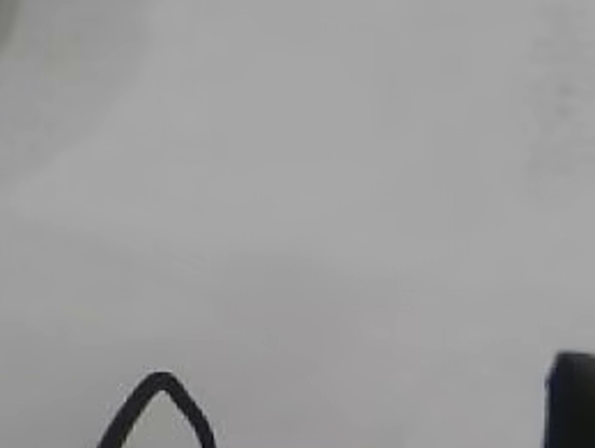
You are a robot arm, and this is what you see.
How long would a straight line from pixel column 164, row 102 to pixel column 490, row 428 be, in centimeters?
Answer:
Close to 16.9 centimeters.
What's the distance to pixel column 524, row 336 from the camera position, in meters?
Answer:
Maybe 0.388 meters.
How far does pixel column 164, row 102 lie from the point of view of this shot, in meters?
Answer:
Close to 0.441 meters.
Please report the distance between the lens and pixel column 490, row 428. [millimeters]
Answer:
367 millimeters from the camera.
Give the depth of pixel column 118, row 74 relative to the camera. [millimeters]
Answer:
449 millimeters from the camera.
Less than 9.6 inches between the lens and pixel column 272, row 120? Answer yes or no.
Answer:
No.
